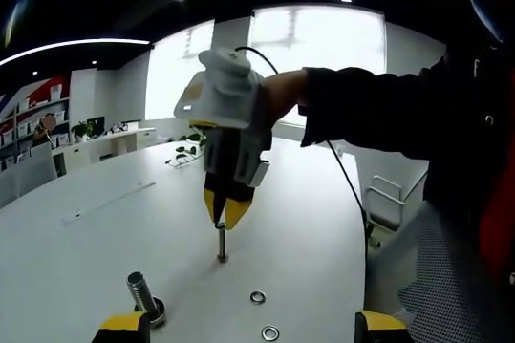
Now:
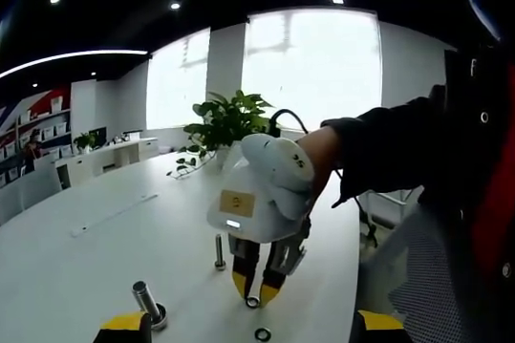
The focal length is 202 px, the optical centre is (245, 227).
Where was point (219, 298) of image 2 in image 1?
[221, 292]
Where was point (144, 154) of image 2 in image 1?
[142, 143]
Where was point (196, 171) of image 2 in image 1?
[195, 160]
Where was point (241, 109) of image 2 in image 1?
hidden
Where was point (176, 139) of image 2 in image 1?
[175, 129]
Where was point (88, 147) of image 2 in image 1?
[85, 136]
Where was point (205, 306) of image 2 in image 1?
[207, 301]
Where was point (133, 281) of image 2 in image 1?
[128, 272]
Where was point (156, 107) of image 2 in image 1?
[155, 97]
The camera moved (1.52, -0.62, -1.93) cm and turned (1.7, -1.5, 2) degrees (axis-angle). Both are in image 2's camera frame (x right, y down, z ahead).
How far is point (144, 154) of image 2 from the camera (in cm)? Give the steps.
Same point in image 1: (142, 143)
Lens distortion: too large to triangulate
Depth by eye: about 277.4 cm
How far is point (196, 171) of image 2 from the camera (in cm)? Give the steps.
Same point in image 1: (195, 160)
Lens distortion: small
Corrected for the turn = (195, 160) rotated by (-1.7, 1.5, -2) degrees = (199, 169)
Disparity in x = 199 - 196 = 3 px, too small to triangulate
Depth by eye: about 83.0 cm
